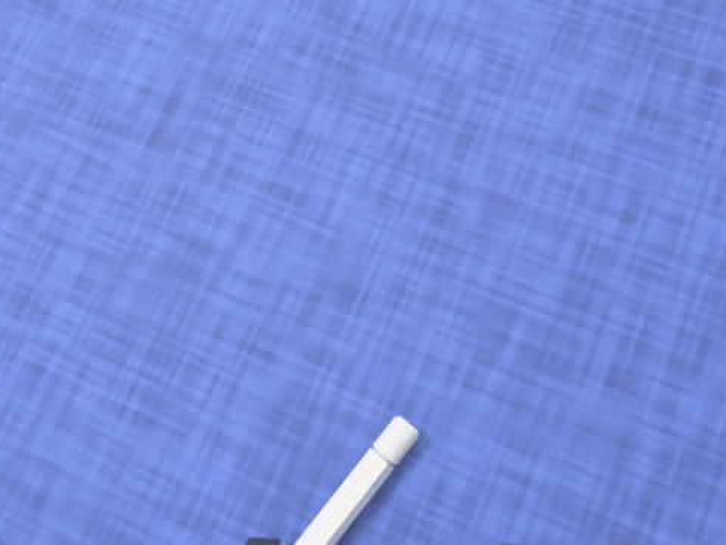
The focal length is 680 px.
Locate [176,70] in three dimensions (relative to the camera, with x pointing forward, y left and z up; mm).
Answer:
(197, 55, 59)

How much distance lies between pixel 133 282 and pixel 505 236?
0.101 meters

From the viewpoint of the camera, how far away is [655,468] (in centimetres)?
16.5

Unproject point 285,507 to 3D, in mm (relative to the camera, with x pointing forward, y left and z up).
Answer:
(168, 19, -59)

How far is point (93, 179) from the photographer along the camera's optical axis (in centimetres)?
19.1

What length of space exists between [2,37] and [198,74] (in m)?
0.064

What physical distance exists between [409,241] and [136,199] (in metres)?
0.077

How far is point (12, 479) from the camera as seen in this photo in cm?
17.4

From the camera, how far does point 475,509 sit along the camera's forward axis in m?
0.165

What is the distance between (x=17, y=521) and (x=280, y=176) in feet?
0.372

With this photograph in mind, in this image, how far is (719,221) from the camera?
177mm

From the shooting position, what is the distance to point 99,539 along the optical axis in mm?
169

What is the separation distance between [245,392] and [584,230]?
9.8 cm

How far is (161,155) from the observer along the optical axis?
19.1cm

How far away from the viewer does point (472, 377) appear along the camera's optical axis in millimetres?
172

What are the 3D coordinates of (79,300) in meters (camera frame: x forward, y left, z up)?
(0.183, 0.078, -0.008)

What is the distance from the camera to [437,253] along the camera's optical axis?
180 mm
